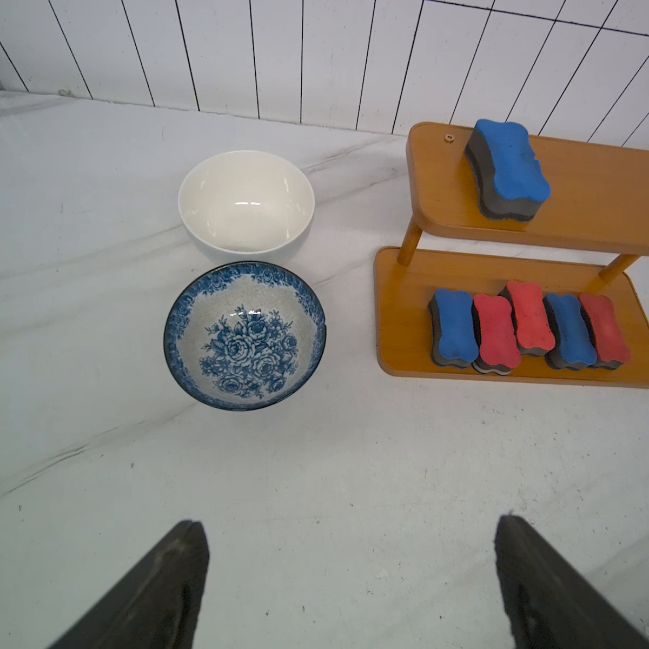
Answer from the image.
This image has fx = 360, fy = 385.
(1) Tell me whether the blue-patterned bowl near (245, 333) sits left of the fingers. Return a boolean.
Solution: True
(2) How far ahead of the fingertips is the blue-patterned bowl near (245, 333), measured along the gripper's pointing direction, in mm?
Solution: 221 millimetres
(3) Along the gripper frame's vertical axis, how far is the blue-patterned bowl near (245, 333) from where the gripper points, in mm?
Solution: Down 63 millimetres
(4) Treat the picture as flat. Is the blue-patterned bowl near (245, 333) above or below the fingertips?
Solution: Above
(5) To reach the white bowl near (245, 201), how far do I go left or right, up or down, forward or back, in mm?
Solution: Left 96 millimetres, up 27 millimetres, forward 320 millimetres
